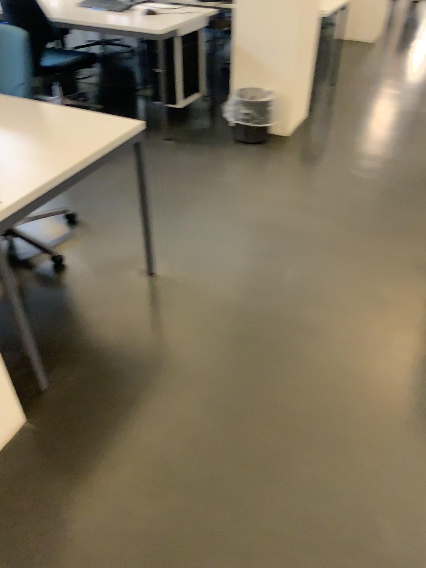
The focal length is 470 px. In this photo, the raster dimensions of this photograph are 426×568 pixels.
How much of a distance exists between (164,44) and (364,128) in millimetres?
1646

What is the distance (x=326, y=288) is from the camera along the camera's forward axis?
2.21 meters

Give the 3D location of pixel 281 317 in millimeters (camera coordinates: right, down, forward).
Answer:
(302, 171, 2053)

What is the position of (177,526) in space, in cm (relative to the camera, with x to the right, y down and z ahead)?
(-10, 71, 136)

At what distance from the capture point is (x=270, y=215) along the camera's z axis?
8.89 feet

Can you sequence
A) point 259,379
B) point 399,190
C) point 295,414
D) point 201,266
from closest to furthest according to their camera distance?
point 295,414 < point 259,379 < point 201,266 < point 399,190

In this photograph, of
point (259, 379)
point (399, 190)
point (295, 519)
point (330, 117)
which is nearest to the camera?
point (295, 519)

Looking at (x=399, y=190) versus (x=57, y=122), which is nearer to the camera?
(x=57, y=122)

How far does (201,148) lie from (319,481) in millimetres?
2525

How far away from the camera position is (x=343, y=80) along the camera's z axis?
15.4ft

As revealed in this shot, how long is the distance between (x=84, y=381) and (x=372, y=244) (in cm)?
162

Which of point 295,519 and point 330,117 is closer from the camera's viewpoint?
point 295,519

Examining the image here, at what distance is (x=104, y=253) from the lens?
2.41 meters

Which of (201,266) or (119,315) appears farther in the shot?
(201,266)

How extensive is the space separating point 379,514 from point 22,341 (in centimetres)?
123

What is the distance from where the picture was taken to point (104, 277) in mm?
2254

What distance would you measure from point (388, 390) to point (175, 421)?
790mm

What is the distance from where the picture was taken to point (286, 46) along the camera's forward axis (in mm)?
3211

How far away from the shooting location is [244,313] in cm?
207

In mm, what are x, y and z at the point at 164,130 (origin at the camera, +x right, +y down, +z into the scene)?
(-371, -1141, 3676)

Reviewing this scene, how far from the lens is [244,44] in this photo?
3.33 m

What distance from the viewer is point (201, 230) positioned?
2.58m

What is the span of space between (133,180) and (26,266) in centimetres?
102
